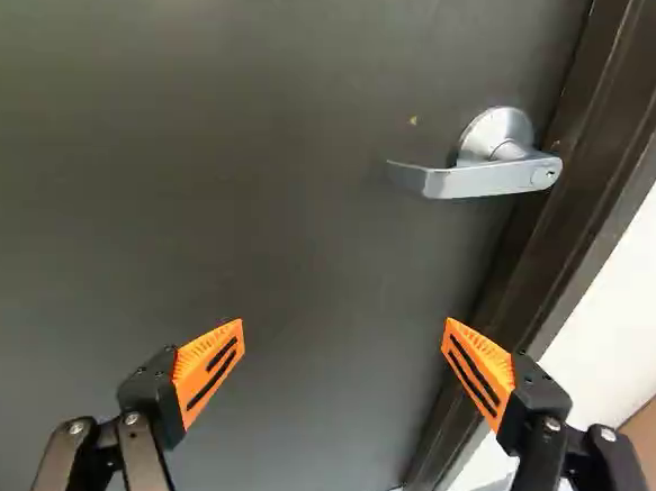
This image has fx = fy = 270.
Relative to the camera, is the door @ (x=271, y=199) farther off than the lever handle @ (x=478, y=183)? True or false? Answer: true
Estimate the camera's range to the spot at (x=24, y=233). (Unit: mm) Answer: 223 millimeters
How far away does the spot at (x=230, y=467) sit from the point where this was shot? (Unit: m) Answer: 0.475 meters
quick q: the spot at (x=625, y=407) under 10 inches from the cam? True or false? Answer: false
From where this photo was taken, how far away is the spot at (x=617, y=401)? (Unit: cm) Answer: 60.0 centimeters
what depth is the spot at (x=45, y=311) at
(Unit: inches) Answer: 10.2 inches
